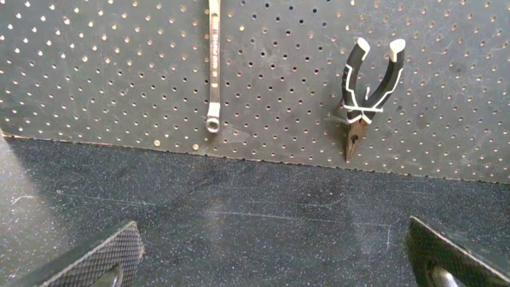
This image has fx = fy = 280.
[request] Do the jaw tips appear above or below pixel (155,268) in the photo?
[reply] Above.
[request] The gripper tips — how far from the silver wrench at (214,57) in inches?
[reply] About 10.0 inches.
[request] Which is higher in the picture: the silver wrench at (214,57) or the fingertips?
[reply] The silver wrench at (214,57).
